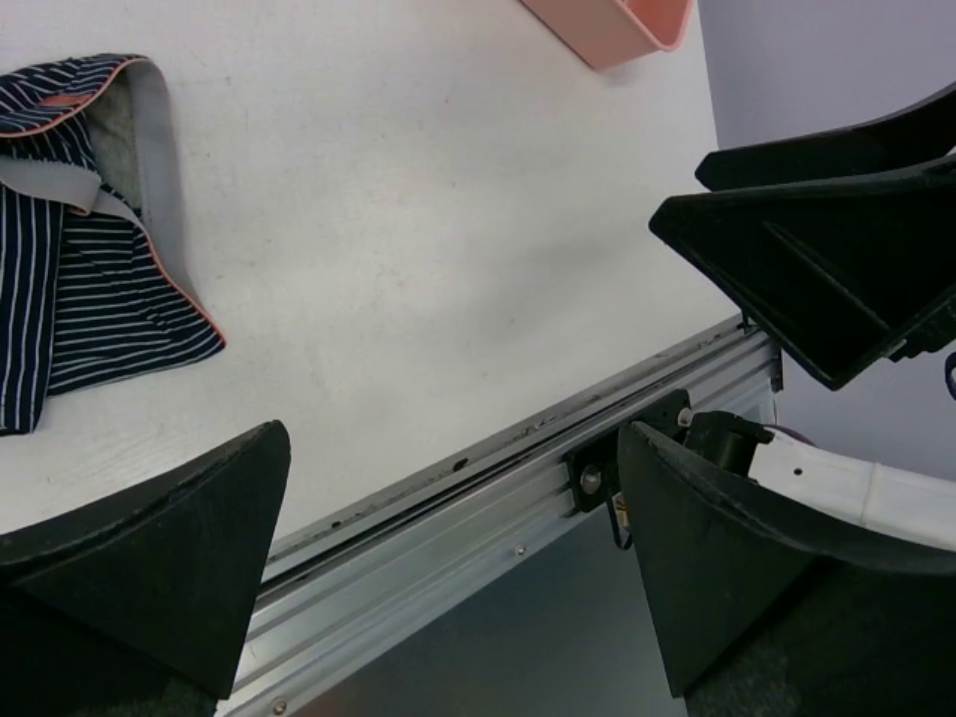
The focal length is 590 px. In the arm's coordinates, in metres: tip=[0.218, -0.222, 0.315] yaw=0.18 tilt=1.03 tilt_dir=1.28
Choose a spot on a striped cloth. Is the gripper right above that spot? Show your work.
Striped cloth: at (94, 314)
Spot straight below the gripper: (204, 384)
Offset right in the image: about -0.062 m
Offset up in the image: about 0.044 m
Image right, in the arm's axes = (cos(yaw), sin(yaw)) = (cos(0.18), sin(0.18)) = (0.984, 0.179)
Image up, in the arm's axes = (-sin(yaw), cos(yaw)) = (-0.179, 0.984)
Move = offset right * image right + offset up * image up = -0.062 * (0.984, 0.179) + 0.044 * (-0.179, 0.984) = (-0.069, 0.032) m
New position = tip + move = (0.218, -0.222) + (-0.069, 0.032) = (0.149, -0.190) m
Length of the move = sqrt((-0.069)^2 + 0.032^2) = 0.076 m
Lined up (within 0.02 m)? 0.076 >= 0.02, so no
